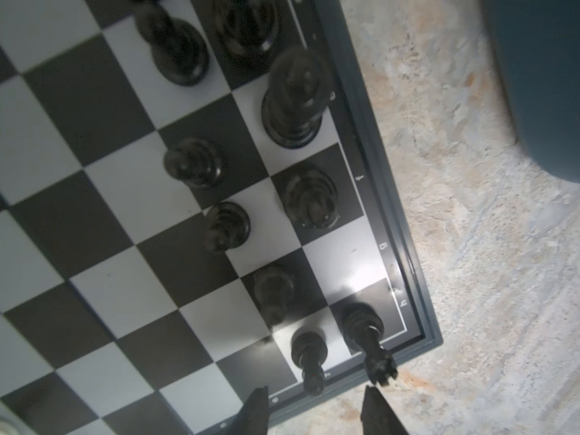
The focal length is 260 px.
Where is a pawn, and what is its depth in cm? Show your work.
Pixel: (309, 350)
Edges: (292, 361), (322, 364)
Apparent size = sqrt((322 - 292)^2 + (364 - 361)^2) = 30 px
Physical size: about 1.4 cm
Depth = focal length * physical size / apparent size = 260 * 1.4 / 30 = 12.1 cm
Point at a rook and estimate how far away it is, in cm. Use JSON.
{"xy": [364, 326], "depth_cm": 11.0}
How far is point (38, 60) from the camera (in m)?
0.078
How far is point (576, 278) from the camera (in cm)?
15.0
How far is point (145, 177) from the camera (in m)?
0.090
